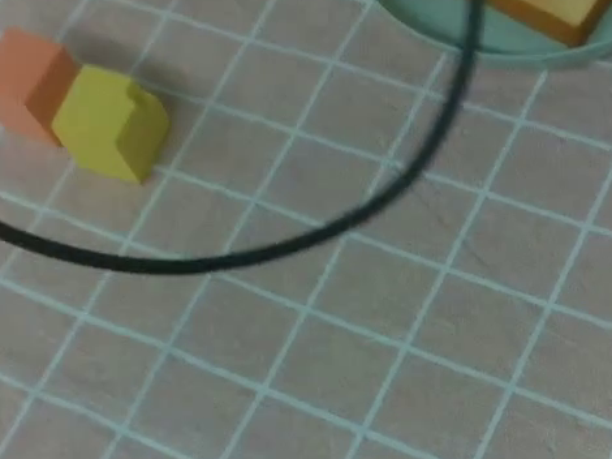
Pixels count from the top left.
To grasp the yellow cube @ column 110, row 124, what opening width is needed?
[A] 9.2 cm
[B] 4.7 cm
[B]
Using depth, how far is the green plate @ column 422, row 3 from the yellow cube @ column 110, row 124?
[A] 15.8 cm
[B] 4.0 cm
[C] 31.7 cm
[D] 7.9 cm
[A]
